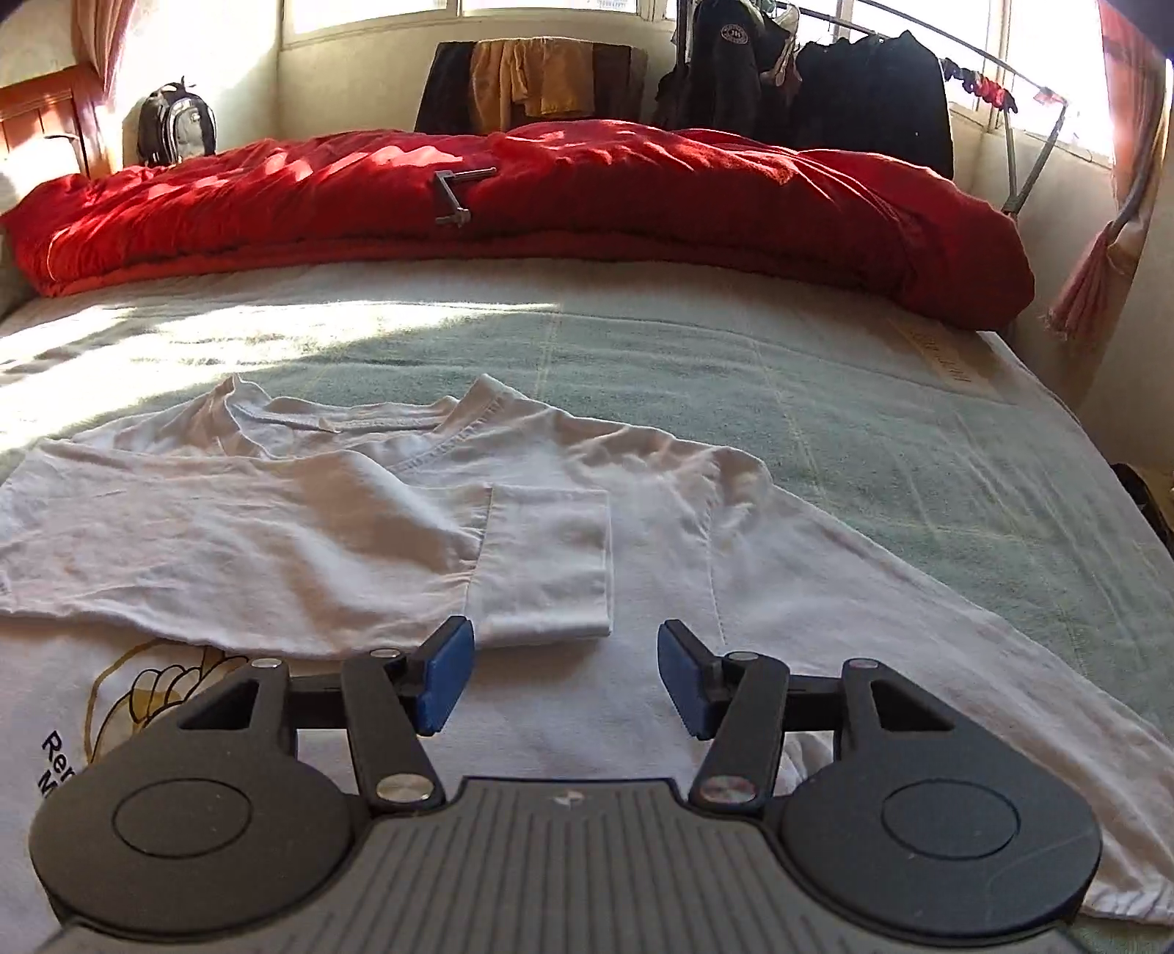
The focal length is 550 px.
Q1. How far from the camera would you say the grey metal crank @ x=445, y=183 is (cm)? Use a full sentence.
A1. From the viewpoint of this photo, the grey metal crank @ x=445, y=183 is 56.3 cm away.

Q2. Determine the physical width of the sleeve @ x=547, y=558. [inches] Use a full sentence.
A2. In reality, the sleeve @ x=547, y=558 is 2.1 in wide.

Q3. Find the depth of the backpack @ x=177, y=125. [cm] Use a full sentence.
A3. The camera is separated from the backpack @ x=177, y=125 by 103.2 cm.

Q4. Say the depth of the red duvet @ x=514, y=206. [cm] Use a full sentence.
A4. The red duvet @ x=514, y=206 lies at roughly 53.9 cm from the camera.

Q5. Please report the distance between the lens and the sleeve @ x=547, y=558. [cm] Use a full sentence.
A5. From where the picture was taken, the sleeve @ x=547, y=558 is about 21.5 cm away.

